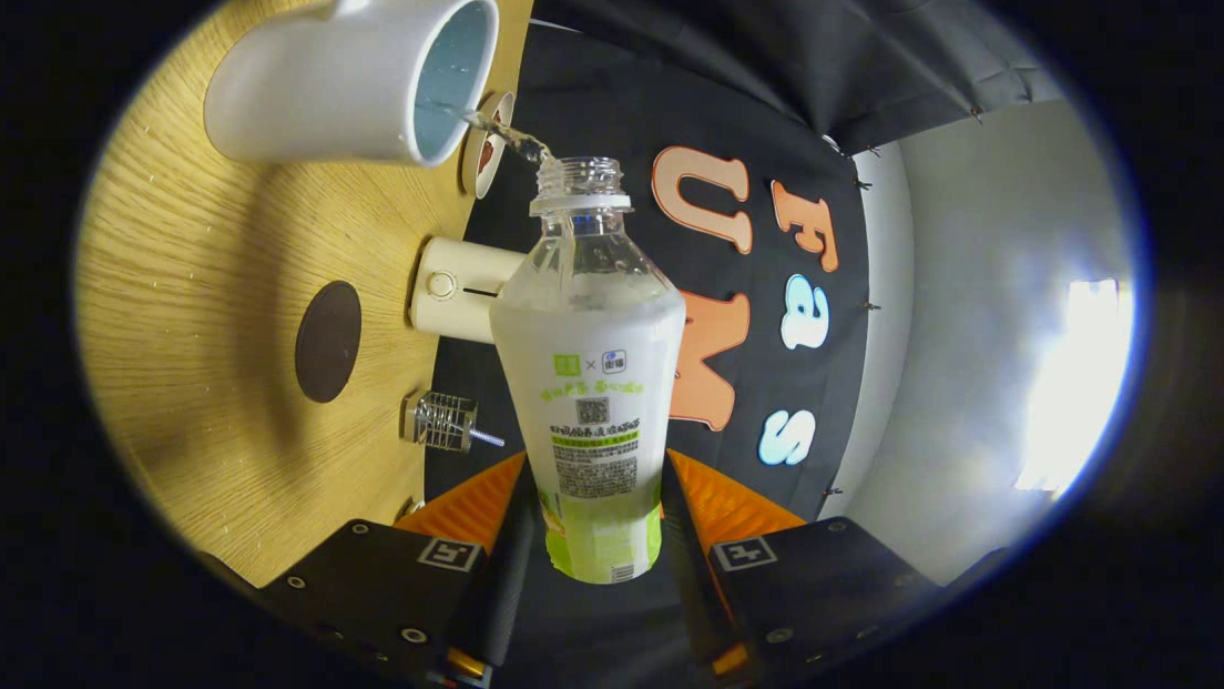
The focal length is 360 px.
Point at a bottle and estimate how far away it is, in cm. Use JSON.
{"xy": [589, 307], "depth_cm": 8.7}
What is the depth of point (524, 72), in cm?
73.1
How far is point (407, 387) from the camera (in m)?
0.381
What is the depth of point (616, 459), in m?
0.099
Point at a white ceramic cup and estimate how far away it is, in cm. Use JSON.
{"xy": [348, 82], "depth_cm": 4.7}
